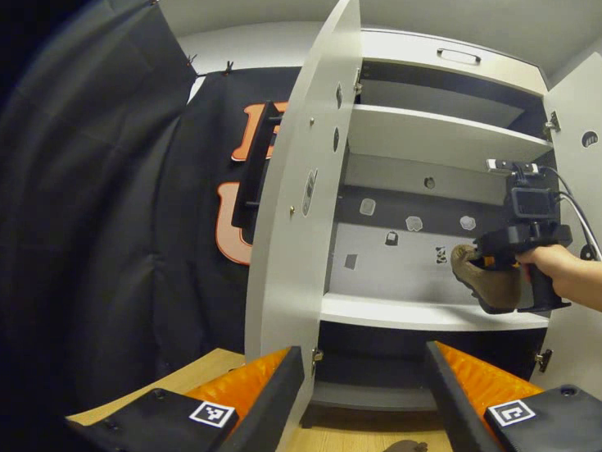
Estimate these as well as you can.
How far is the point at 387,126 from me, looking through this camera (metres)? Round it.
It's roughly 0.55 m from the lens.
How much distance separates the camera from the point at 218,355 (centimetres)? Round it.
I'd estimate 84 cm.
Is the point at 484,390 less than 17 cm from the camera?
yes
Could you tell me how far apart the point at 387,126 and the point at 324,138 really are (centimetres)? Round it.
Around 33 cm.
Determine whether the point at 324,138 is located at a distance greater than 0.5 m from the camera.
no
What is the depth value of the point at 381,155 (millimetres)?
About 719 mm.
